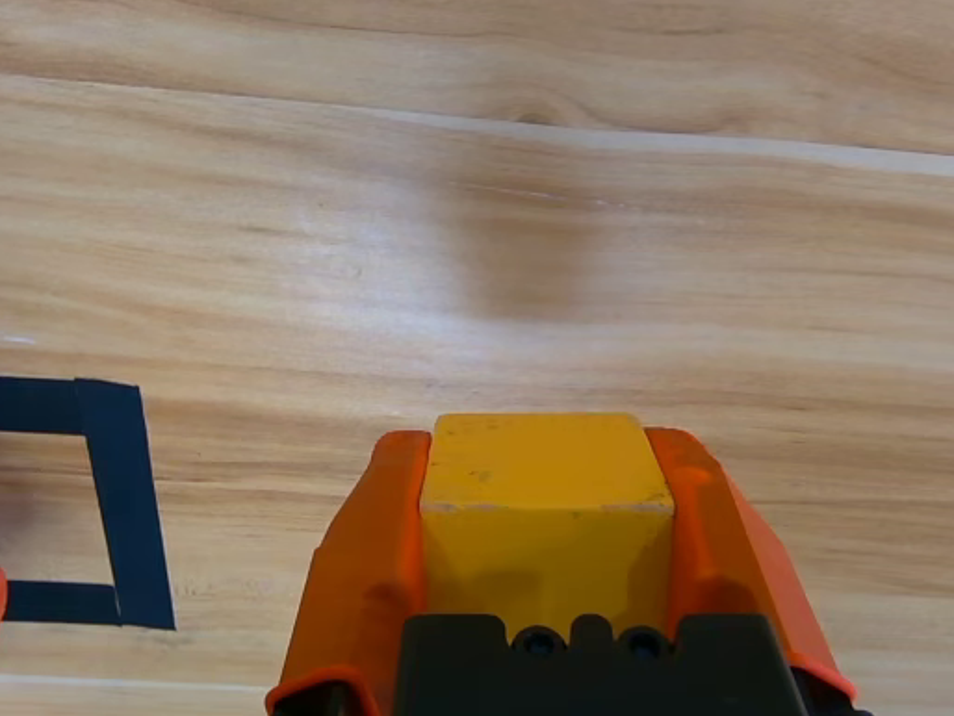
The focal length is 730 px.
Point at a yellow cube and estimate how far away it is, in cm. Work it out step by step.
Position in the image: (548, 507)
Opposite edges: (424, 525), (670, 525)
Apparent size = 670 - 424 = 246 px
True size ≈ 3.8 cm
Depth = focal length · true size / apparent size = 730 · 3.8 / 246 = 11.3 cm
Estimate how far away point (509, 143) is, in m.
0.20
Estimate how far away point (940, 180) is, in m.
0.20
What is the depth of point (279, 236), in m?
0.21
